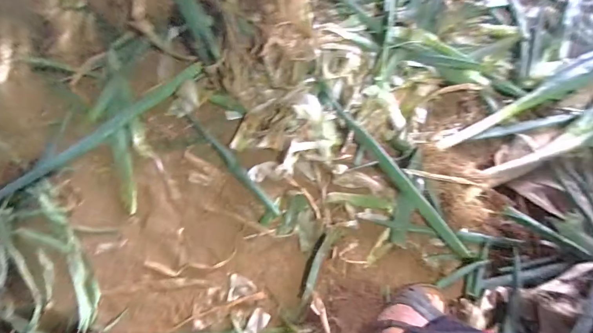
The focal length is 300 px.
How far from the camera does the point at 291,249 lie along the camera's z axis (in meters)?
0.699

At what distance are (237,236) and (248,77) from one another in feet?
1.335

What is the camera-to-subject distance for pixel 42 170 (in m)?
0.691

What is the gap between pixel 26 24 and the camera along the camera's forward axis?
75.2 centimetres

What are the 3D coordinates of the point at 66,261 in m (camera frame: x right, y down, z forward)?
(-0.494, 0.205, 0.655)

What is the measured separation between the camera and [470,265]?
692mm

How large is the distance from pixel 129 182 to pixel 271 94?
1.359ft

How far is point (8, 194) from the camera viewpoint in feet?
2.234

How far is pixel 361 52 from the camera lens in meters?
0.846

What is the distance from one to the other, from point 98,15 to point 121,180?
1.489ft

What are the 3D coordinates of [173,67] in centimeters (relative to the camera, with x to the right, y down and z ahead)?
(-33.8, -27.3, 83.8)

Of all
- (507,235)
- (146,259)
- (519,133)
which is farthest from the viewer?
(519,133)

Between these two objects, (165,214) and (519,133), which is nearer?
(165,214)

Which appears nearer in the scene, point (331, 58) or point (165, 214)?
point (165, 214)

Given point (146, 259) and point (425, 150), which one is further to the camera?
point (425, 150)

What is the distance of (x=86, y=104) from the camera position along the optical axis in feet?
2.528

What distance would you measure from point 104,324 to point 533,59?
50.02 inches

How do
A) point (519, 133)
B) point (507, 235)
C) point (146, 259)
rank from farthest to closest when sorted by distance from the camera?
point (519, 133) → point (507, 235) → point (146, 259)

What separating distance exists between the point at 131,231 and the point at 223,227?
7.96 inches

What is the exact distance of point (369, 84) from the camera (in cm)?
85.6

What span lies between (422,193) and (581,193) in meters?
0.400

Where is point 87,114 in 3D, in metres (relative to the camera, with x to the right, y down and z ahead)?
(-0.523, -0.129, 0.763)

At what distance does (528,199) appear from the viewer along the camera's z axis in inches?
29.83
